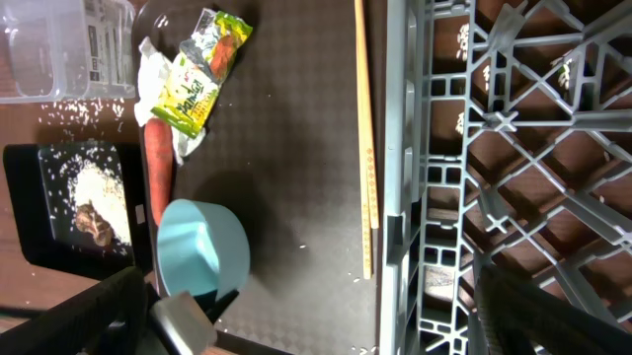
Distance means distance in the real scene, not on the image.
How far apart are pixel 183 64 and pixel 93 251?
346mm

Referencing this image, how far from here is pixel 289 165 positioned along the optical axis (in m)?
0.316

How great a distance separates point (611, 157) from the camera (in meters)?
0.210

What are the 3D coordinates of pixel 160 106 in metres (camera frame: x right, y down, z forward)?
(-0.163, -0.075, 0.341)

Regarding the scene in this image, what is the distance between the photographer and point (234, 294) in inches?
12.02

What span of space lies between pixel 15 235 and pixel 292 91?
2.051 feet

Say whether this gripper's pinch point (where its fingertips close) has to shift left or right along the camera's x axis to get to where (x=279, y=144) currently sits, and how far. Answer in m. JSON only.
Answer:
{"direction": "left", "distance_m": 0.032}

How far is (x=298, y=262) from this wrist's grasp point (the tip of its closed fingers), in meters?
0.243

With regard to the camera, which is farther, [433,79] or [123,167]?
[123,167]

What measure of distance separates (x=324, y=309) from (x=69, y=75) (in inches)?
13.49

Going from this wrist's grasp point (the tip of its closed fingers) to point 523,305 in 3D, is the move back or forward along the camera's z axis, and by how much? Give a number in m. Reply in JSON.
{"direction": "back", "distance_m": 0.020}

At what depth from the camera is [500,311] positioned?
0.084 m

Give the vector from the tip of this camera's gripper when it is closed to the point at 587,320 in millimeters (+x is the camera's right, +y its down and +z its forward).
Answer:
(55, -6, -32)

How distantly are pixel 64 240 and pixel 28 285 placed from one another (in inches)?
7.22

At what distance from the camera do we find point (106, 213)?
1.468ft

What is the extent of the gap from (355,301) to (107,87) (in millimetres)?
348

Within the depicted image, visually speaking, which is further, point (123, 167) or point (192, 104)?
point (123, 167)

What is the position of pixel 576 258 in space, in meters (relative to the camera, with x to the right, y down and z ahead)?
(0.186, 0.059, 0.224)

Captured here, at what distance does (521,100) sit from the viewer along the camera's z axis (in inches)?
8.75

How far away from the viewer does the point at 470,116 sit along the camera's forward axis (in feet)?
0.769

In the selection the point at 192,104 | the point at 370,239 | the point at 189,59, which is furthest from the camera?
the point at 192,104

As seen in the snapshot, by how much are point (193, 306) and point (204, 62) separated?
0.223 m

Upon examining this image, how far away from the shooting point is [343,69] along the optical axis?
28.0 cm

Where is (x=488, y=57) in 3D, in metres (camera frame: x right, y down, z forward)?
(0.125, -0.084, 0.226)

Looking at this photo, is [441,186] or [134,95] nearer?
[441,186]

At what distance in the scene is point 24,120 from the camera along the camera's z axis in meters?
0.511

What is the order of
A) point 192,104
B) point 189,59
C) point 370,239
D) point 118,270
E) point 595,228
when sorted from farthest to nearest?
1. point 118,270
2. point 192,104
3. point 189,59
4. point 370,239
5. point 595,228
